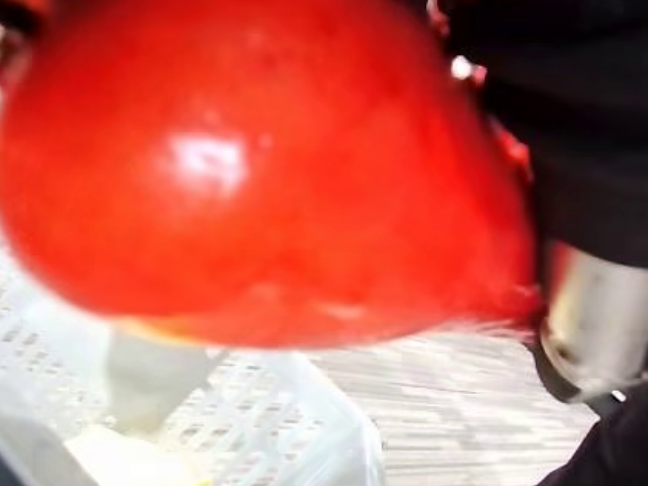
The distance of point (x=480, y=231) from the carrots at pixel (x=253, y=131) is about 1.6in.
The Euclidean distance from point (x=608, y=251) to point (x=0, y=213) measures 3.6in.
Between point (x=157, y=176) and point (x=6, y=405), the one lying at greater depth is point (x=6, y=405).
